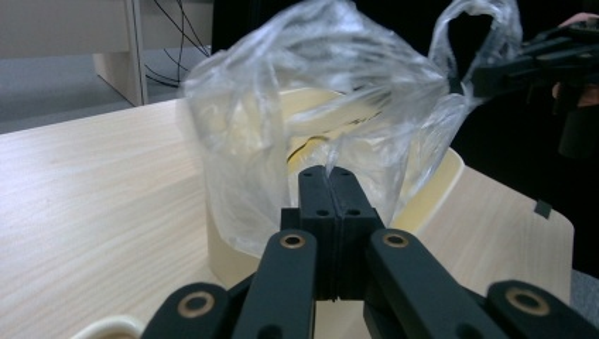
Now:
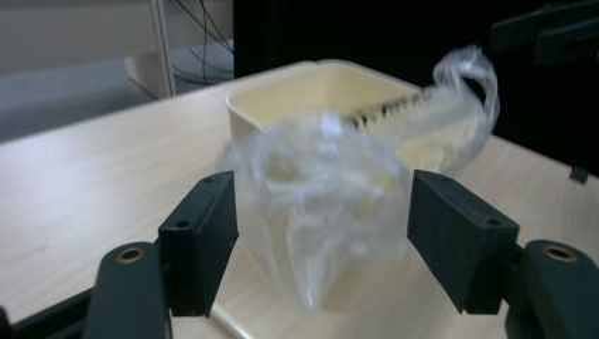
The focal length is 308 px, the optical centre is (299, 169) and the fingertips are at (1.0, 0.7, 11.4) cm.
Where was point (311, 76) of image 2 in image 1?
[299, 95]
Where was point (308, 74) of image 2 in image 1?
[297, 93]
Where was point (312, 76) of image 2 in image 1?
[300, 95]
